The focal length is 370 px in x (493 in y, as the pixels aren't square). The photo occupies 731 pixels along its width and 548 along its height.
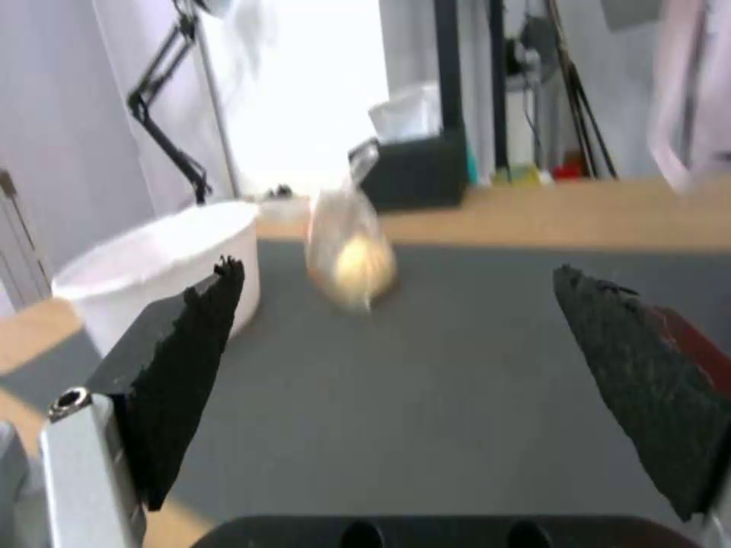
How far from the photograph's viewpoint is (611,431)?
224 mm

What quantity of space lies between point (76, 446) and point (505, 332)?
0.31 meters

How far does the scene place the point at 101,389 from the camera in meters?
0.07

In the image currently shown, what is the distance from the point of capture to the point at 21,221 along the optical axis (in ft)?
2.78

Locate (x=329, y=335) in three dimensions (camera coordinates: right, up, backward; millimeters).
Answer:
(-42, -43, -379)

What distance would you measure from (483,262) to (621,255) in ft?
0.45

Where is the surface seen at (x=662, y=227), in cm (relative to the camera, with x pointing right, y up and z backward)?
(32.5, 4.4, -41.1)

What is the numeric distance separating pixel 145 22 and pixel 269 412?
0.98 m

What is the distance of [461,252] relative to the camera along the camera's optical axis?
0.47 metres

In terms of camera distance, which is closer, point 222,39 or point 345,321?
point 345,321

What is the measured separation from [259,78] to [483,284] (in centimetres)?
70.3

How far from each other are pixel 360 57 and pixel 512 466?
2.176ft

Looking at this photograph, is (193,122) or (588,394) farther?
(193,122)

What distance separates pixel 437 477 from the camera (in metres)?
0.22

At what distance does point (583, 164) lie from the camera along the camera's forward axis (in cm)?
191.7

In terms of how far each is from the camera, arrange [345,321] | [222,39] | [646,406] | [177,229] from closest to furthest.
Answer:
1. [646,406]
2. [345,321]
3. [177,229]
4. [222,39]

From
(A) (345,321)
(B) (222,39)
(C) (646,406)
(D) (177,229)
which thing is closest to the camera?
(C) (646,406)

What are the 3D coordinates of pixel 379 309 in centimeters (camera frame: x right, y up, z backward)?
(1.0, -2.4, -39.6)

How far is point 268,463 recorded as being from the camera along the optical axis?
26.3cm

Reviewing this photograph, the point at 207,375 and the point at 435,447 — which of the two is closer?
the point at 207,375

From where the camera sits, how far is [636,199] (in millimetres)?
489

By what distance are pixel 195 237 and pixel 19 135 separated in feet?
2.27

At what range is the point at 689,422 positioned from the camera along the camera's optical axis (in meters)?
0.07
